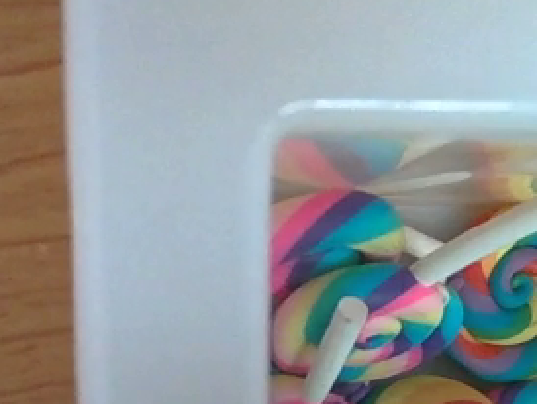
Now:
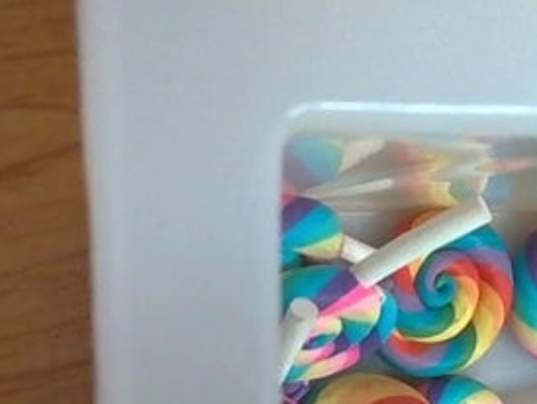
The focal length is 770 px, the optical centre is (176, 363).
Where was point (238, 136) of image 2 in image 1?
moved
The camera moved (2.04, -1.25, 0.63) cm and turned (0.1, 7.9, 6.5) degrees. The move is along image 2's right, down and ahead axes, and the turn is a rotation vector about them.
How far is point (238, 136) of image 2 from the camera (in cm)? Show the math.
Match in image 1: it moved, so can't triangulate
Estimated depth ~ 5.7 cm
